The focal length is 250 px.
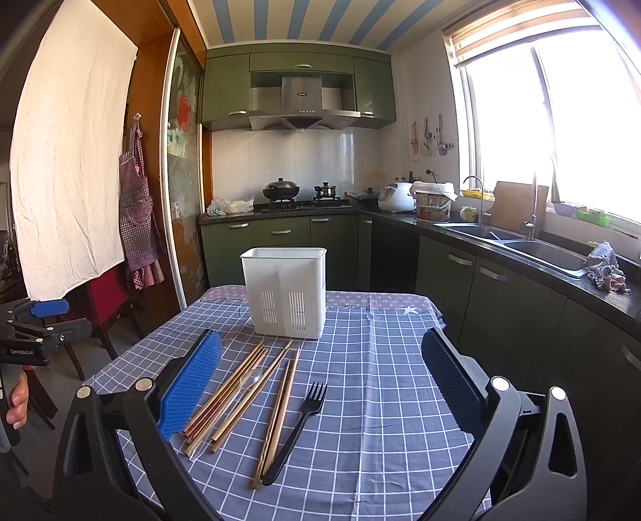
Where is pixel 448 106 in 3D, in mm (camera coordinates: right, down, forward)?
(953, -1159, 1350)

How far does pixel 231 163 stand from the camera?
213.4 cm

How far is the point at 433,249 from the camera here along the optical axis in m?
1.035

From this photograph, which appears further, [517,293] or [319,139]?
[319,139]

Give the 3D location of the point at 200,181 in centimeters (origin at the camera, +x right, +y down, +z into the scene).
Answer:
(-99.6, -69.8, 183.4)

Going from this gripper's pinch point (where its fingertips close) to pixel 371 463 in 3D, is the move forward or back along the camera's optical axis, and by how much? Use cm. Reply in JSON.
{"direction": "forward", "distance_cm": 6.9}

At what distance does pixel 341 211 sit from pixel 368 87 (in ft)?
4.050

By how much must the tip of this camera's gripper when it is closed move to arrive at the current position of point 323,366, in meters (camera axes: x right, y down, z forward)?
(0.007, 0.125, 0.239)

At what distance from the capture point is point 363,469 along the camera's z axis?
19.1cm

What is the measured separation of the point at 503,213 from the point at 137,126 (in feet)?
7.071

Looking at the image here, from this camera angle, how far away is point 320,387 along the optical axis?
32.2cm

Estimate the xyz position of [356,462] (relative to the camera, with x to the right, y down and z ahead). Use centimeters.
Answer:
(4.1, 21.4, 20.1)

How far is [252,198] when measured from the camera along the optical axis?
2.057 m

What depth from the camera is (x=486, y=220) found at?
115.9 cm

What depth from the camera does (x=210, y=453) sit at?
0.203 m

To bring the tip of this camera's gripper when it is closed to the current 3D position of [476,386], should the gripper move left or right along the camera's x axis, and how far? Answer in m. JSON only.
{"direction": "right", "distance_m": 0.051}

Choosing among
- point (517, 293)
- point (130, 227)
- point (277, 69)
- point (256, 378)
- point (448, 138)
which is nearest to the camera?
point (256, 378)

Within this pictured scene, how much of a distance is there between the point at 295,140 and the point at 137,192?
1.598 metres

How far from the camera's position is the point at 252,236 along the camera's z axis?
73.60 inches

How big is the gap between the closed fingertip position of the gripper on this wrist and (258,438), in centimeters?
21.4

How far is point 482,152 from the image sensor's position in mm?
1313

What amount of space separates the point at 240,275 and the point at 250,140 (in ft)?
4.266

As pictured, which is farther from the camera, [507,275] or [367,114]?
[367,114]

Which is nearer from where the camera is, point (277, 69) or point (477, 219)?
point (477, 219)

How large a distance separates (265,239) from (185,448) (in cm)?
176.7

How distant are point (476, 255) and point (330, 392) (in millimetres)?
742

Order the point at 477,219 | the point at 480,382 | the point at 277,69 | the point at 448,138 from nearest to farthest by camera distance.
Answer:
the point at 480,382
the point at 477,219
the point at 448,138
the point at 277,69
